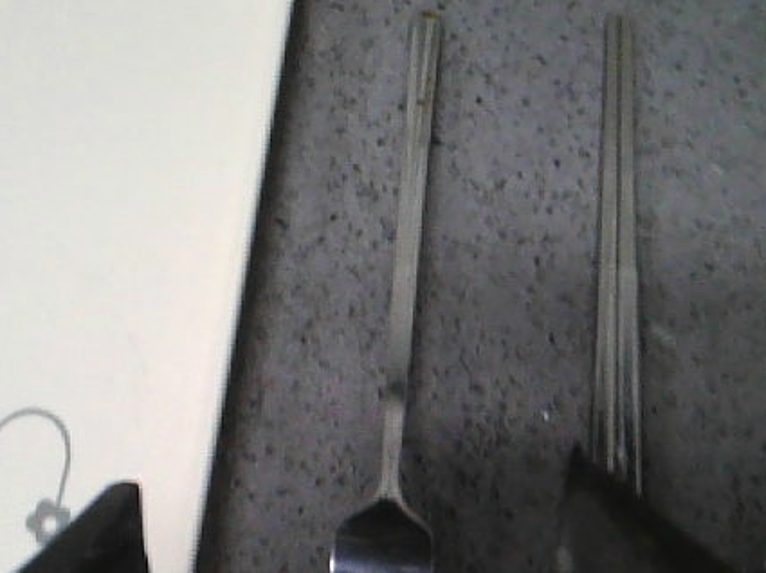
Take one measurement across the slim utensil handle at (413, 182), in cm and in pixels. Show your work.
Real span ≈ 13.8 cm
Opposite edges: (391, 496), (426, 14)
Apparent span = √((426 − 391)² + (496 − 14)²) = 483 px
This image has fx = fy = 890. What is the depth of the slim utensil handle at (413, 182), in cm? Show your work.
Distance = focal length × real span / apparent span = 890 × 13.8 / 483 = 25.4 cm
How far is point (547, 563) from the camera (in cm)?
21.9
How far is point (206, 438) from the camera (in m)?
0.220
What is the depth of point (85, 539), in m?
0.096
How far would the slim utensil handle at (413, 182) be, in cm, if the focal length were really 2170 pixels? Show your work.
Distance = focal length × real span / apparent span = 2170 × 13.8 / 483 = 62.0 cm
